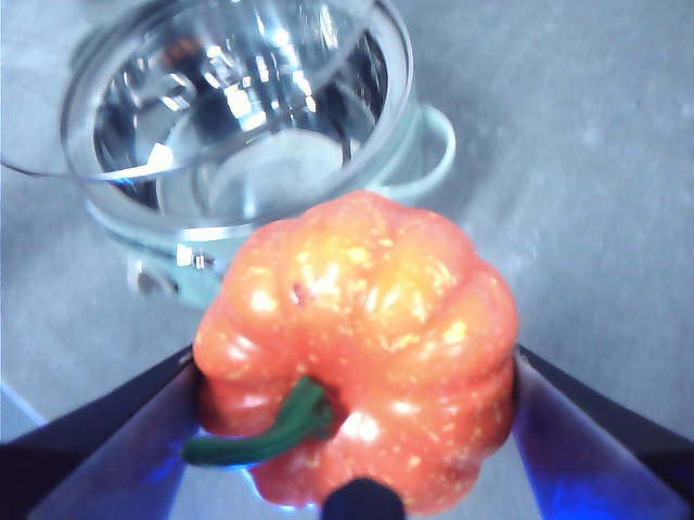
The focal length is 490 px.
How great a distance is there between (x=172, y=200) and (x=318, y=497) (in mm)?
358

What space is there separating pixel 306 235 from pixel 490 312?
0.04 meters

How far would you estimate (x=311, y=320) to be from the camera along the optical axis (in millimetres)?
93

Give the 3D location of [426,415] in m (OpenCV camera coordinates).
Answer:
(0.013, 0.029, 0.091)

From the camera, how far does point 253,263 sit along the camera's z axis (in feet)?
0.33

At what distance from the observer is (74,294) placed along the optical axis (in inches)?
16.72

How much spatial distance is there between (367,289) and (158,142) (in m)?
0.38

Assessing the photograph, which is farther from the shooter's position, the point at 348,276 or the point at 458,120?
the point at 458,120

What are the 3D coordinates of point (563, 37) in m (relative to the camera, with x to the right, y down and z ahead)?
(0.209, -0.223, 0.494)

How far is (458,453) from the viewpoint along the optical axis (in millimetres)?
60

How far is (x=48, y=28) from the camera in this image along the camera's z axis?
23.82 inches

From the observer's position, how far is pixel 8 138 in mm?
525

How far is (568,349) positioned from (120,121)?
37.6 cm

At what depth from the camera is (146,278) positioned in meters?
0.32

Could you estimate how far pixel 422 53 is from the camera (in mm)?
508

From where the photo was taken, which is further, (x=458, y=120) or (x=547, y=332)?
(x=458, y=120)

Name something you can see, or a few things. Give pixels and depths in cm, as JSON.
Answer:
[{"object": "orange pumpkin", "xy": [362, 358], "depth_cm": 9.3}, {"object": "pot", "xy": [326, 161], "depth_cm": 42.3}, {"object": "lid", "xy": [185, 99], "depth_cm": 42.6}]

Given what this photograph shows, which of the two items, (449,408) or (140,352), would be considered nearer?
(449,408)
